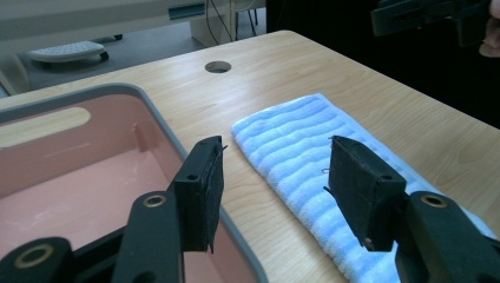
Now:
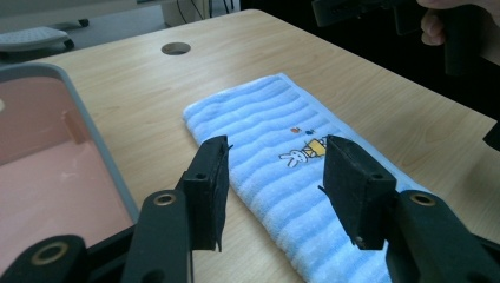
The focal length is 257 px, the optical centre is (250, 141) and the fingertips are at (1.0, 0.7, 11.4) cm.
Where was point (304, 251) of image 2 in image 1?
[352, 256]
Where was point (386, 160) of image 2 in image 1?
[420, 178]
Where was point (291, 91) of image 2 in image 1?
[329, 110]
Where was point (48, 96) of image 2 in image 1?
[125, 110]
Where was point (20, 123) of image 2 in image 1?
[99, 132]
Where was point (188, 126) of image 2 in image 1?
[236, 140]
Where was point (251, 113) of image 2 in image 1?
[293, 130]
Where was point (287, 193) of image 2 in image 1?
[332, 204]
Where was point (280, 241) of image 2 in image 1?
[328, 247]
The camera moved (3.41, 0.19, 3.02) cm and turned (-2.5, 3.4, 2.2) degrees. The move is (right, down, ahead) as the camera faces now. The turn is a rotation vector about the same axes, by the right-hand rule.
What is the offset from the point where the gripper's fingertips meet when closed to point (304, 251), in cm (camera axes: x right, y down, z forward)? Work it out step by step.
Same point in image 1: (352, 256)
Lens distortion: small
Corrected for the turn = (352, 256) rotated by (2.5, -3.4, -2.2) degrees = (337, 237)
Parallax in x = 337 - 304 = 33 px
Pixels from centre = 337 - 250 = 87 px
Depth = (focal length * move right - pixels from centre * move ahead) / parallax = (257 * 3.41 - 87 * 3.02) / 33 = (876.37 - 262.74) / 33 = 613.63 / 33 = 18.6 cm
Right of the camera = (x - centre x) * depth / focal length = (304 - 250) * 18.6 / 257 = 3.9 cm
Down from the camera = (y - centre y) * depth / focal length = (251 - 141) * 18.6 / 257 = 8.0 cm
From the fingertips = (right, down, depth) - fingertips = (3.9, 8.0, 18.6) - (1.0, 0.7, 11.4) = (2.9, 7.3, 7.2) cm
Would the fingertips close on that exact spot? no
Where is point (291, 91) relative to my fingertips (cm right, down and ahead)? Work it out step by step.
Same point in image 1: (329, 110)
Lens distortion: small
Corrected for the turn = (329, 110) rotated by (2.5, -3.4, -2.2) degrees = (312, 96)
Parallax in x = 312 - 291 = 21 px
Pixels from centre = 312 - 250 = 62 px
Depth = (focal length * move right - pixels from centre * move ahead) / parallax = (257 * 3.41 - 62 * 3.02) / 21 = (876.37 - 187.24) / 21 = 689.13 / 21 = 32.8 cm
Right of the camera = (x - centre x) * depth / focal length = (291 - 250) * 32.8 / 257 = 5.2 cm
Down from the camera = (y - centre y) * depth / focal length = (91 - 141) * 32.8 / 257 = -6.4 cm
From the fingertips = (right, down, depth) - fingertips = (5.2, -6.4, 32.8) - (1.0, 0.7, 11.4) = (4.2, -7.1, 21.4) cm
Would the fingertips close on that exact spot? no
